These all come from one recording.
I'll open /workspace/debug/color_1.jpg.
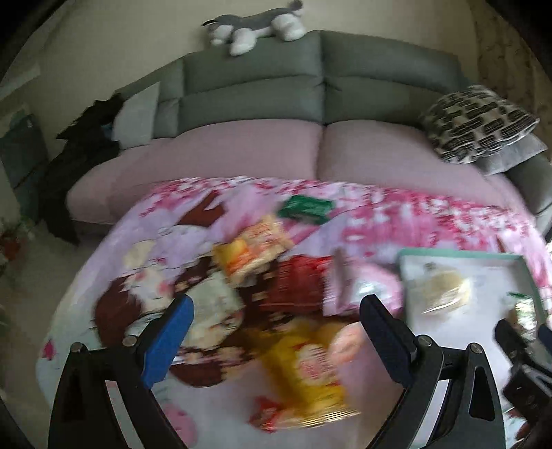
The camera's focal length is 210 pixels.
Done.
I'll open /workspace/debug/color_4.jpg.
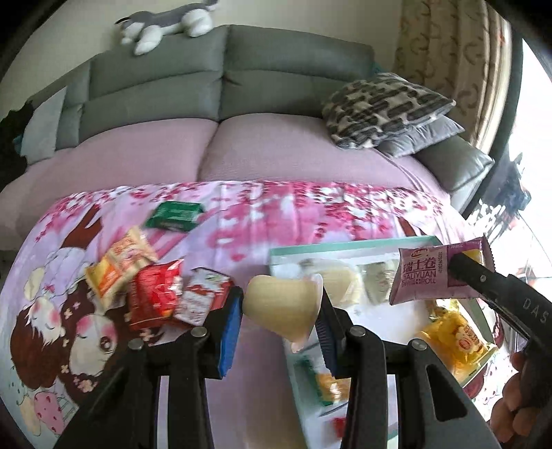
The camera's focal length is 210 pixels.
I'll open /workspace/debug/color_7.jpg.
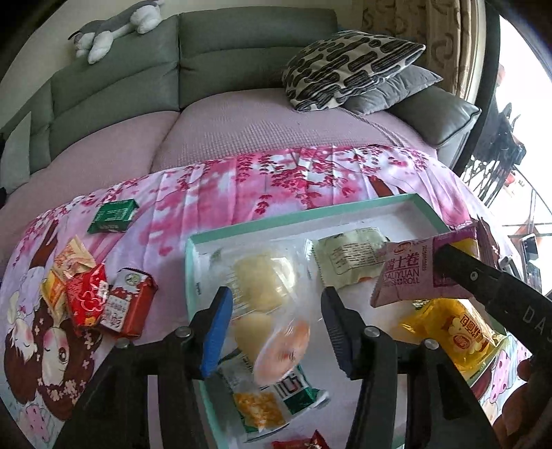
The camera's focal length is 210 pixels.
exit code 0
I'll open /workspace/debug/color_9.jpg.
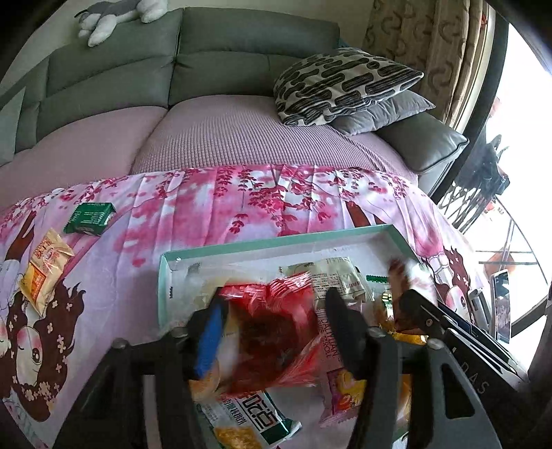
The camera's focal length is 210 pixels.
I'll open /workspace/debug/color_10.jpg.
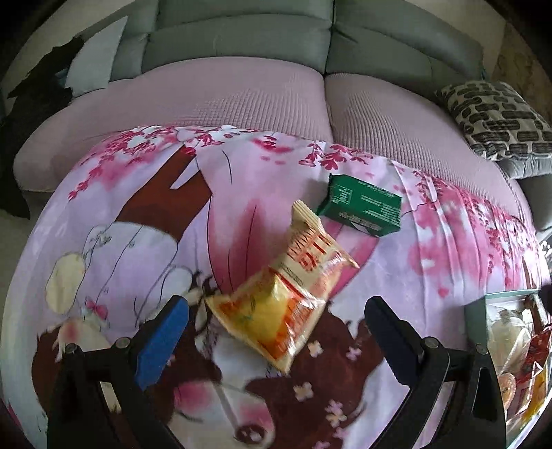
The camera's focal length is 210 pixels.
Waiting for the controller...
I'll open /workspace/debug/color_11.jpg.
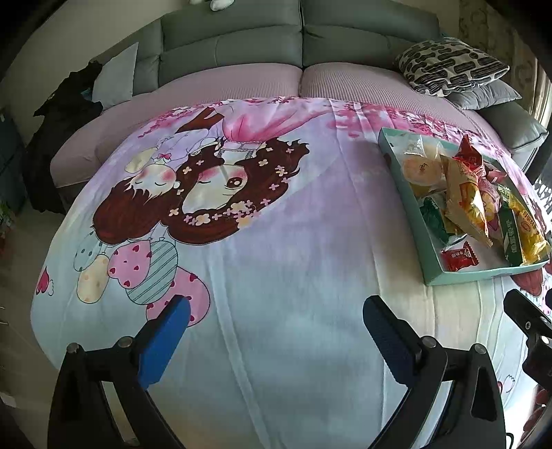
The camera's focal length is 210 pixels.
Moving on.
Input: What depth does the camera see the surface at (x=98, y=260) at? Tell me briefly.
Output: The depth of the surface at (x=98, y=260) is 18.7 cm.
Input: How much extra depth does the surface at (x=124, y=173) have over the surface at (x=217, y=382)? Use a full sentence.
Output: The depth of the surface at (x=124, y=173) minus the depth of the surface at (x=217, y=382) comes out to 15.8 cm.
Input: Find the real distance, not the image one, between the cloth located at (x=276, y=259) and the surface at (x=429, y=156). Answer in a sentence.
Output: The surface at (x=429, y=156) lies at a distance from the cloth located at (x=276, y=259) of about 22.4 cm.
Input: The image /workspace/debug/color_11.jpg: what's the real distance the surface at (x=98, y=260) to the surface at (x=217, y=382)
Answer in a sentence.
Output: The distance from the surface at (x=98, y=260) to the surface at (x=217, y=382) is 19.9 cm.
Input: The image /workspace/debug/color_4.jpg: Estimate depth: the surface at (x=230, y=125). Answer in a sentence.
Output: The camera sees the surface at (x=230, y=125) at a depth of 71.1 cm.
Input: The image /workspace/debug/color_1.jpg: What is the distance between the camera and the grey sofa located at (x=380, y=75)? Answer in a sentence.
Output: The grey sofa located at (x=380, y=75) is at a depth of 70.4 cm.
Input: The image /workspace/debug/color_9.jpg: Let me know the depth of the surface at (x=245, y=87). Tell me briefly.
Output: The scene depth at the surface at (x=245, y=87) is 71.3 cm.
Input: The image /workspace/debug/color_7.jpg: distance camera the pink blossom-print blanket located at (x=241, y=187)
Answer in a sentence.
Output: The depth of the pink blossom-print blanket located at (x=241, y=187) is 27.7 cm.
